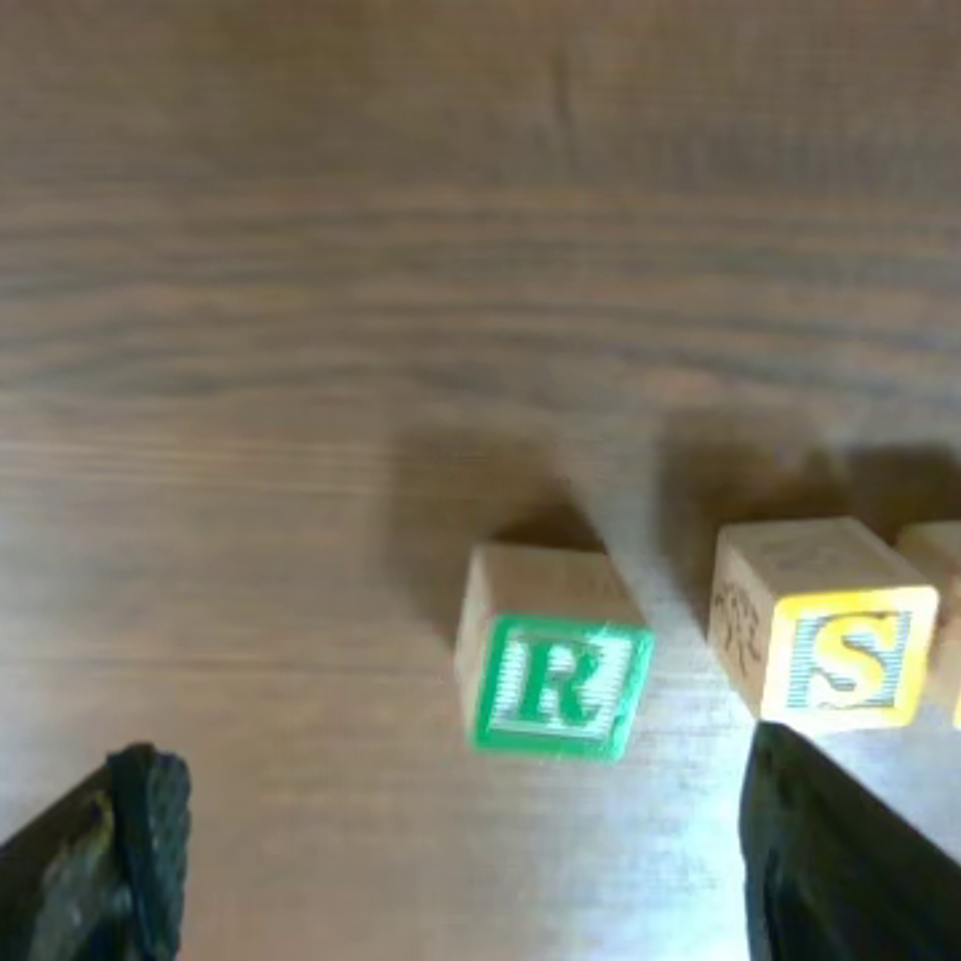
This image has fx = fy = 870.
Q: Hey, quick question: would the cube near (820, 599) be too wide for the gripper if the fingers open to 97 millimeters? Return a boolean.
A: false
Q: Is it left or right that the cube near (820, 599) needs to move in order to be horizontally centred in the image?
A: left
